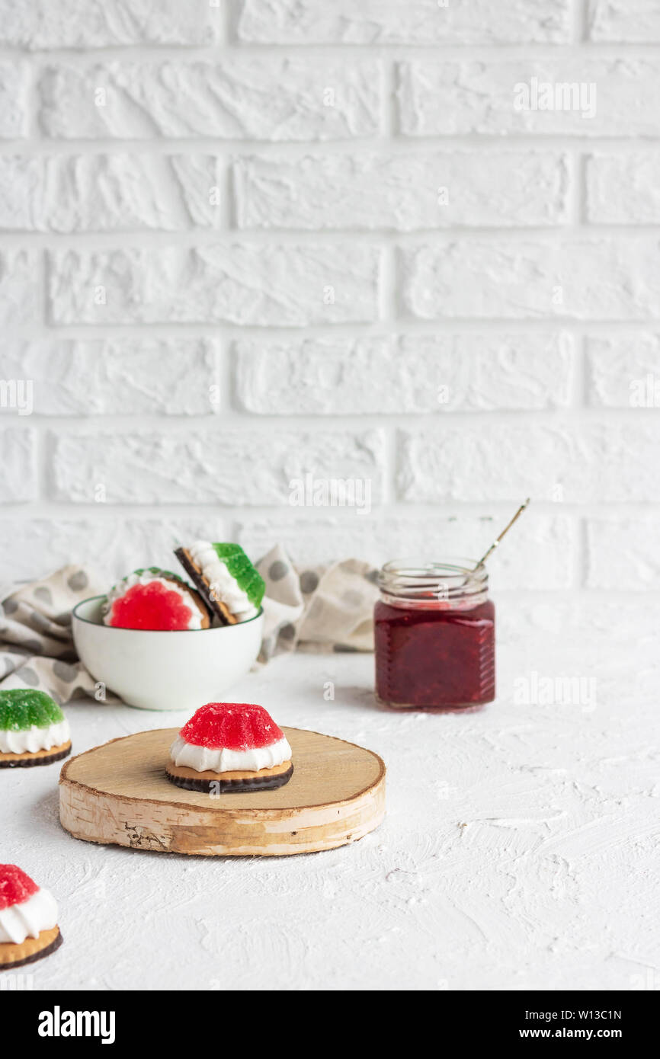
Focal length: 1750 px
What's the depth of the red marmalade topping at (231, 727) in this frame?
=> roughly 83.4 centimeters
From this vantage point, how far off is the glass jar?
=> roughly 101.1 centimeters
Which is nearer to us in this shot, the wooden slice board or the jar rim?
=> the wooden slice board
In terms of depth, which comes first from the camera: pixel (622, 467) or the chocolate biscuit base at (229, 779)?
=> the chocolate biscuit base at (229, 779)
Find the distance between pixel (188, 646) and the camera.
=> roughly 99.5 centimeters
